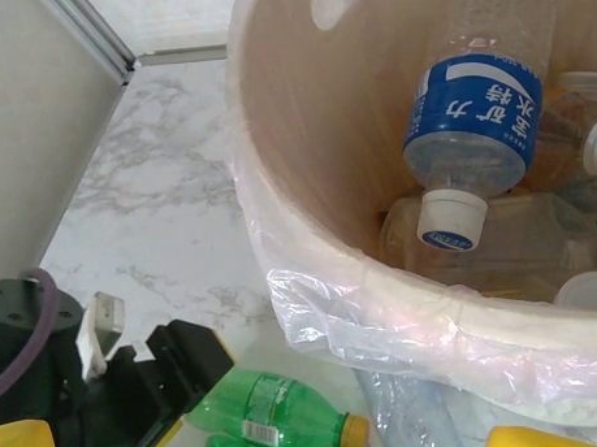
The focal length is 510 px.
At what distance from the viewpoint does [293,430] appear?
15.25 inches

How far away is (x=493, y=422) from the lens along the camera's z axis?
1.263 ft

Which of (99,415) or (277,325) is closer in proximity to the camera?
(99,415)

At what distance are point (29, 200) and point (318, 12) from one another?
2.025ft

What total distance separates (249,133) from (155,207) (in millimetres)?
465

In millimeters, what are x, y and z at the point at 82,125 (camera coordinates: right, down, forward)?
(-347, -158, 810)

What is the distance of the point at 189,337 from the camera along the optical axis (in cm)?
36.4

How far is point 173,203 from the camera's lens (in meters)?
0.62

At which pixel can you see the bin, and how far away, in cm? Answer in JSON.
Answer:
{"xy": [307, 107], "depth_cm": 27.8}

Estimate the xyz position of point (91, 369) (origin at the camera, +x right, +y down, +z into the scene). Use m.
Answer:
(-0.141, 0.100, 0.335)

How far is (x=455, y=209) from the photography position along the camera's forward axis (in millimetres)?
250

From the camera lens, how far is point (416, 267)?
0.28 metres

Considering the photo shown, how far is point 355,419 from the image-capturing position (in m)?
0.40

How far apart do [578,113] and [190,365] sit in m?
0.28

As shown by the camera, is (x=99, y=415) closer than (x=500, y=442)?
No

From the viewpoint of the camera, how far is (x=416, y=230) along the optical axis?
11.19 inches

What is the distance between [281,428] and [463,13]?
30.6 cm

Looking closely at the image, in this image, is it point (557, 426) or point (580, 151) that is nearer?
point (580, 151)
